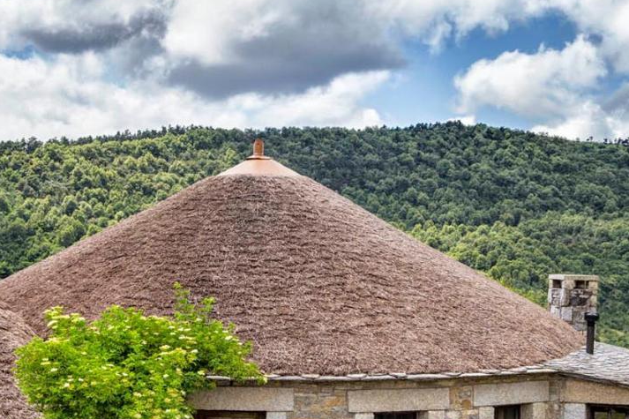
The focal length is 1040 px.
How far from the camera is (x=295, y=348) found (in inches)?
604

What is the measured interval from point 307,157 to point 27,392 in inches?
1400

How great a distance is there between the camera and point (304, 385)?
1501 centimetres

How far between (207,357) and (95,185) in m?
30.3

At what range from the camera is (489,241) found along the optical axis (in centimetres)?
3992

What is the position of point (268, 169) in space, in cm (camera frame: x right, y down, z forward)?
(-90, -77, 2032)

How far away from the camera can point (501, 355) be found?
649 inches

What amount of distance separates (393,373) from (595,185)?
32410 millimetres

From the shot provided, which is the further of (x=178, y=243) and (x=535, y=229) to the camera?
(x=535, y=229)

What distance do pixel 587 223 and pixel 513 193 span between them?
4.70 m

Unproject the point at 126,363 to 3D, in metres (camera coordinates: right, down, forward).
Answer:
(-2.52, 2.07, 13.74)

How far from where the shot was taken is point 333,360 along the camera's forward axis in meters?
15.2

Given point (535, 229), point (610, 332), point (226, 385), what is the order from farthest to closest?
point (535, 229), point (610, 332), point (226, 385)

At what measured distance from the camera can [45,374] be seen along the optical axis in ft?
43.7

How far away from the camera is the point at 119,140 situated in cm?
4867

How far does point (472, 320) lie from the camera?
17.4m

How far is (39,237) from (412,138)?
1944 cm

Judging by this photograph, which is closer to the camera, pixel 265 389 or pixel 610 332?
pixel 265 389

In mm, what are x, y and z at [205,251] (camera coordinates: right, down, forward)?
(-1877, 726, 17715)

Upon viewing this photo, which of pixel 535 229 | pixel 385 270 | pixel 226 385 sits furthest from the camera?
pixel 535 229

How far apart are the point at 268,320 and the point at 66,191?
96.2 ft

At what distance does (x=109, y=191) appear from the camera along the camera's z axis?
43.3 metres

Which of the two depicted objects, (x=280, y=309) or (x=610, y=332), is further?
(x=610, y=332)
